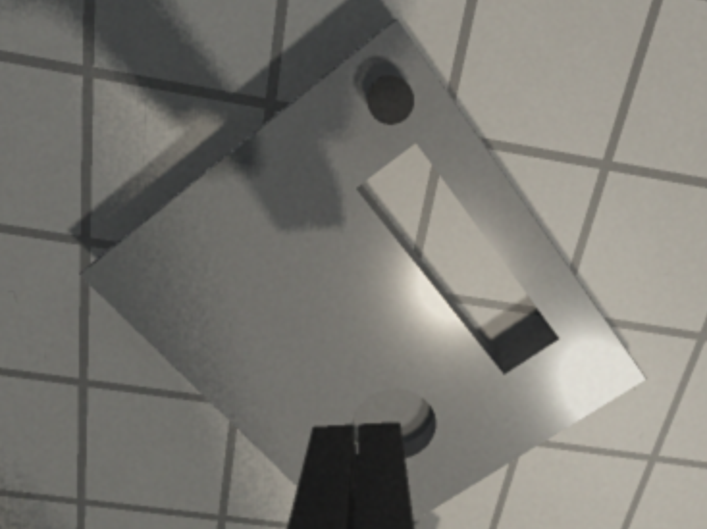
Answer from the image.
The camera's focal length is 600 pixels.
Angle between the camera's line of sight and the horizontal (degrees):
69
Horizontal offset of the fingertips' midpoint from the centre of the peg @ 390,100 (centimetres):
7.1
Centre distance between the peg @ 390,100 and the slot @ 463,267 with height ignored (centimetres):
6.2
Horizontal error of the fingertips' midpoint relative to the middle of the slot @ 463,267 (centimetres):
3.8
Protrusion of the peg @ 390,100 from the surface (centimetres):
0.8
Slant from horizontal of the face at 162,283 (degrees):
0
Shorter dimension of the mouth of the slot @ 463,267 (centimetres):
2.4
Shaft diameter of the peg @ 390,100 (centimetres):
1.4
